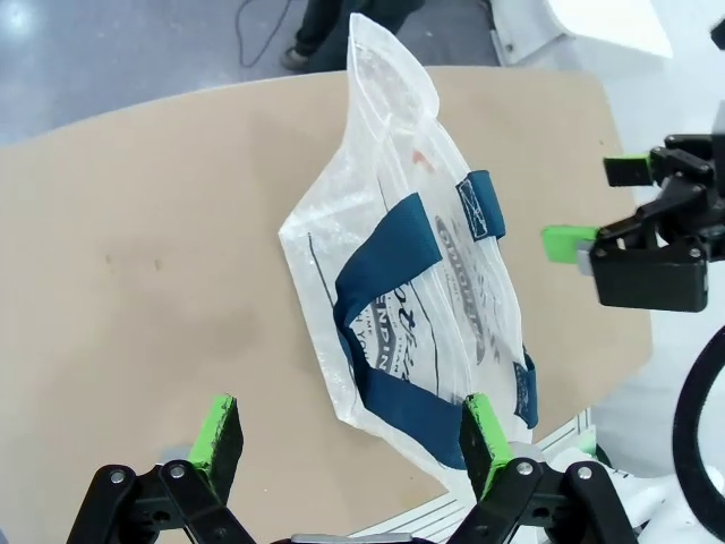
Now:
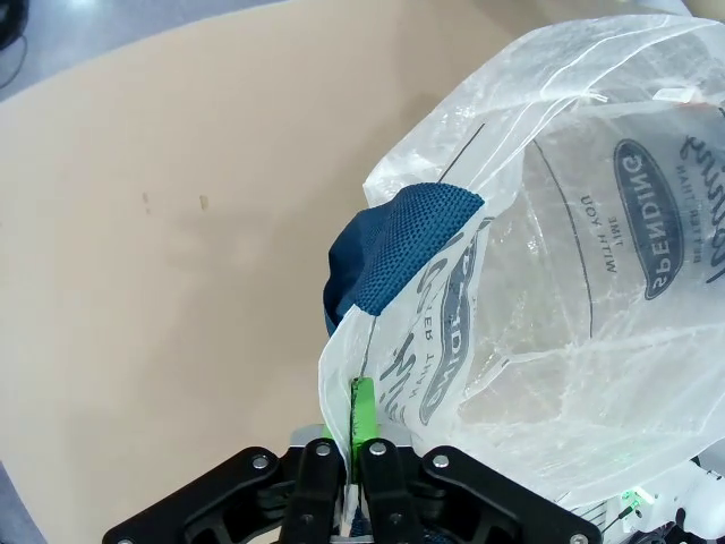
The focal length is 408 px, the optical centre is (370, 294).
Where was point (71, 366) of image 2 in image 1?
[49, 408]
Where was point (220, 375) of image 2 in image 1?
[178, 411]
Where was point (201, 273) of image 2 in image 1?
[159, 327]
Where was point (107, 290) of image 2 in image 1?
[79, 342]
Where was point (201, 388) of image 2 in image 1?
[163, 422]
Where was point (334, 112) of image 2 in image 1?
[265, 191]
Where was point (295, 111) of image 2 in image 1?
[233, 190]
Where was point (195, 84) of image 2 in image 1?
[149, 164]
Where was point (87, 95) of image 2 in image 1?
[55, 167]
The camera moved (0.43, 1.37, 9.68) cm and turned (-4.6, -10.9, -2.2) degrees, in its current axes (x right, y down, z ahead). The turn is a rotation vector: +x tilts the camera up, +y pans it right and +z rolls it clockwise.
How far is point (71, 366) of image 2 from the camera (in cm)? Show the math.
In image 1: (49, 408)
Lens distortion: too large to triangulate
Estimated depth ~ 34.7 cm
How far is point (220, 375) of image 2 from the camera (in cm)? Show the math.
In image 1: (178, 411)
Lens distortion: too large to triangulate
Estimated depth ~ 37.5 cm
